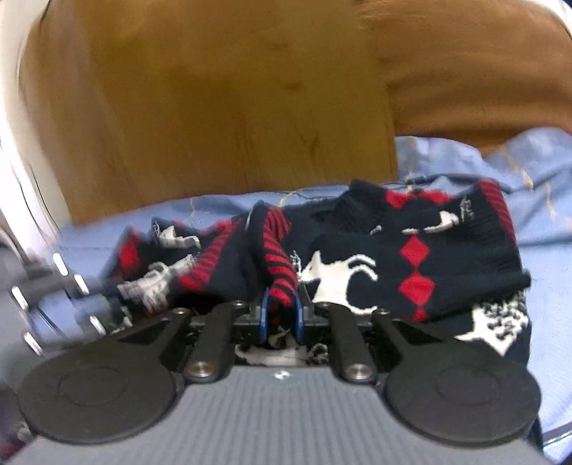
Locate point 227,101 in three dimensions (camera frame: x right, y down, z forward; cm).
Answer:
(-7.9, -17.4, 28.1)

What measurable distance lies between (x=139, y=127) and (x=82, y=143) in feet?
0.585

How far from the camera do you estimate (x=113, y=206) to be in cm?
43.3

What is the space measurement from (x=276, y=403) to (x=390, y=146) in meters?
0.277

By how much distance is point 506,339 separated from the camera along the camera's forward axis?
11.3 centimetres

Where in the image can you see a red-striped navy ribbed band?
(279, 265)

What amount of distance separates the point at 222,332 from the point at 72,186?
0.615 meters

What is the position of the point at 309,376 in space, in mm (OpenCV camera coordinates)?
(4, 33, 61)

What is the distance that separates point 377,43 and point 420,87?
65 millimetres

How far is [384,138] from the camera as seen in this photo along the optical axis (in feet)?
0.852

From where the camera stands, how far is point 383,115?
0.246m

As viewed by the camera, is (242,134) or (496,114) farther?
(242,134)

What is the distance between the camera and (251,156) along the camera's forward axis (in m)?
0.316

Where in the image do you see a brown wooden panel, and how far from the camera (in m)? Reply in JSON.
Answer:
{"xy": [214, 107], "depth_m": 0.288}

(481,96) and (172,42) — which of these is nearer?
(481,96)

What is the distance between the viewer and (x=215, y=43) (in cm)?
23.9

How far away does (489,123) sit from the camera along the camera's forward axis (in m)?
0.210

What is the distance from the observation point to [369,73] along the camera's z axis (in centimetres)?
22.5

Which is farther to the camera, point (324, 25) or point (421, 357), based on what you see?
point (324, 25)

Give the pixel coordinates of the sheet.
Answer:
(536, 222)

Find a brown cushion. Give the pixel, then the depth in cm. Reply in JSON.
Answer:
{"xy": [482, 72], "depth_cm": 18.2}
